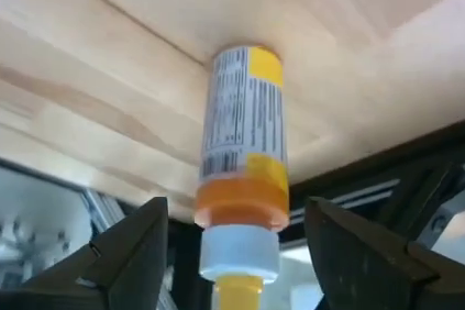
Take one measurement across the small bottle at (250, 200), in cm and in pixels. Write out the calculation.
Actual span ≈ 3.3 cm
Edge pixels: (196, 200), (288, 200)
Span in the image = 288 - 196 = 92 px
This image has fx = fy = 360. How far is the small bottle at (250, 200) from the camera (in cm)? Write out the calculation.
Depth = focal length × actual span / span in the image = 360 × 3.3 / 92 = 12.9 cm
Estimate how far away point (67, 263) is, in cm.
6.6
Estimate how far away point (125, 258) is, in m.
0.067
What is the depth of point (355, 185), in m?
0.228
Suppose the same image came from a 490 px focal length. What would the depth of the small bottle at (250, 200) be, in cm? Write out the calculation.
Depth = focal length × actual span / span in the image = 490 × 3.3 / 92 = 17.6 cm
